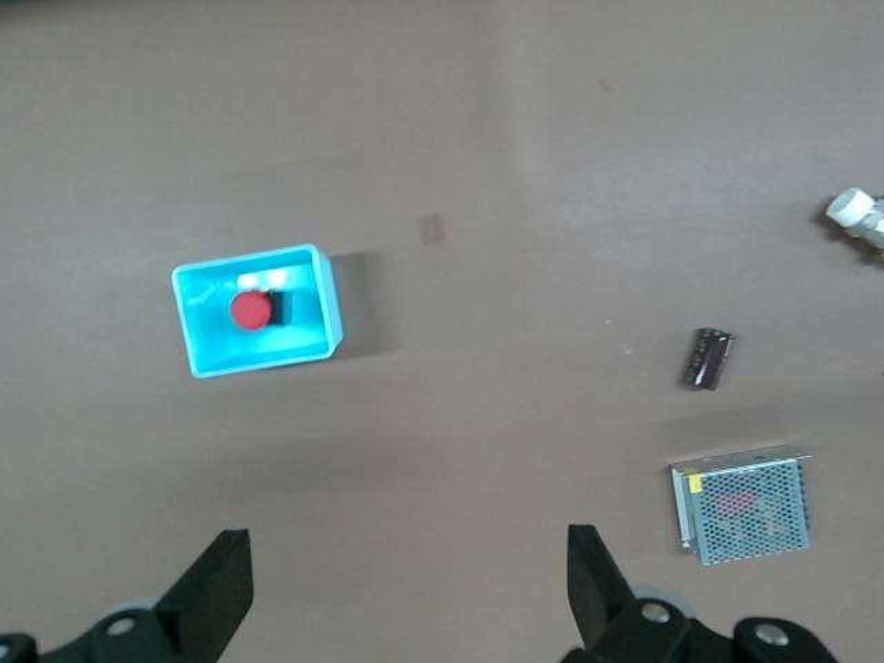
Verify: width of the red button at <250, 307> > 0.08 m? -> No.
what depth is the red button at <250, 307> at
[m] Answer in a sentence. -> The red button at <250, 307> sits about 0.505 m away.
